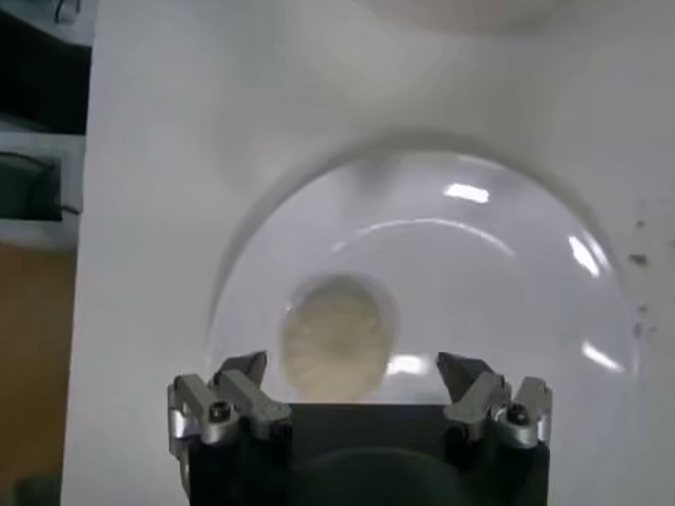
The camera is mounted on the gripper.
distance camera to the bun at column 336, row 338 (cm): 34.4
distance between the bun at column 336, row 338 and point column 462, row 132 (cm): 18.9
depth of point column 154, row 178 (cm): 35.1
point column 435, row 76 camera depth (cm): 35.8
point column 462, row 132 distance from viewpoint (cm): 35.7
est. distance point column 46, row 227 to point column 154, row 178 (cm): 68.1
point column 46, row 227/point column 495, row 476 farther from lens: point column 46, row 227
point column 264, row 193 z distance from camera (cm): 35.2
